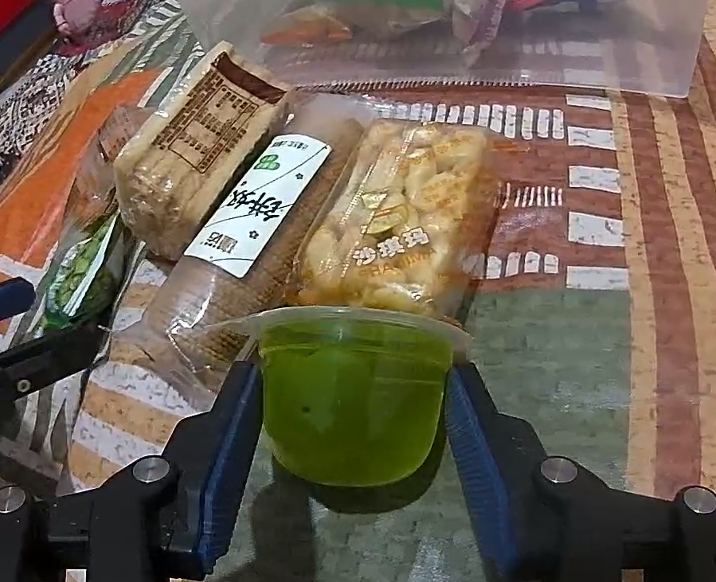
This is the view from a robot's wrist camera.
What is the depth value of the green jelly cup (centimeters)? Round it. Leave out the unit.
11
Depth to point <212, 266>, please. (Unit: centimeters) Round it. Leave out the unit.
15
Point <713, 365> to point <287, 103>, how far (centimeters)? Round it. Leave out the unit.
18
is there a sachima pack here
Return a boolean.
True
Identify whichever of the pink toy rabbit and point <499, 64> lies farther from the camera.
Pink toy rabbit not visible
Is there a square rice cake block in this image? Return a boolean.
True
